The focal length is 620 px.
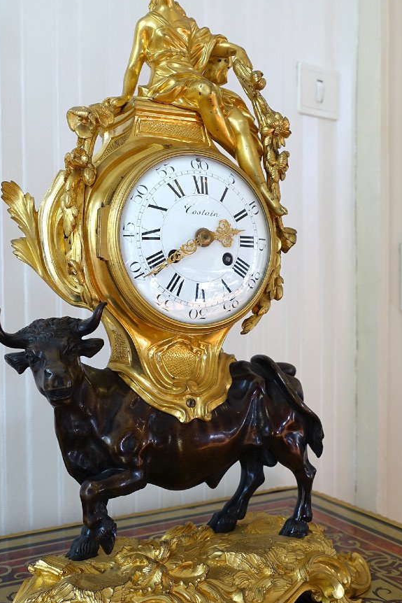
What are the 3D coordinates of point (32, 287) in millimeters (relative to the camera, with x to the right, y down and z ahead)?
(-321, -27, 1180)

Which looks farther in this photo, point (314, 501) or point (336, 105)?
point (336, 105)

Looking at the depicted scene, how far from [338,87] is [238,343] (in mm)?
687

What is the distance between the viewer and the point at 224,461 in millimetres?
810

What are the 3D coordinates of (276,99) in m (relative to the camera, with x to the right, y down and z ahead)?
(0.17, -0.46, 1.47)

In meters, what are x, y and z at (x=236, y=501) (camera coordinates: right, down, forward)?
(0.05, 0.29, 0.89)

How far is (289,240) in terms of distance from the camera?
0.89 m

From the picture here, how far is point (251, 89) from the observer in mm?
893

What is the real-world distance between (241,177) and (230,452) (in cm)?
36

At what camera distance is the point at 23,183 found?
1.18 meters

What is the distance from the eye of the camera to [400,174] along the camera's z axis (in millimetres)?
1599

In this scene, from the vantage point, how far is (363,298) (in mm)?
1553

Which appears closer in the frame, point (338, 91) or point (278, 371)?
point (278, 371)

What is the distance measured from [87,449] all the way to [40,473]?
1.65 feet

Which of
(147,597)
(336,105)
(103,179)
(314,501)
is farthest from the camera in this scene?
(336,105)

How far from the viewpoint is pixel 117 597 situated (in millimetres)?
655

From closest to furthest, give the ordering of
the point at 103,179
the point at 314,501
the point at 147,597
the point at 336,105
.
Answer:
the point at 147,597, the point at 103,179, the point at 314,501, the point at 336,105

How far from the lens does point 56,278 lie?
77cm

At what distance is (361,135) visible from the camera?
5.14ft

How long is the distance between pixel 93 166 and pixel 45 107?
0.51 m

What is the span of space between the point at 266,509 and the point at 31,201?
0.75 meters

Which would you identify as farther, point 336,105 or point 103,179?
point 336,105

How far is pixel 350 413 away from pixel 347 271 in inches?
14.0
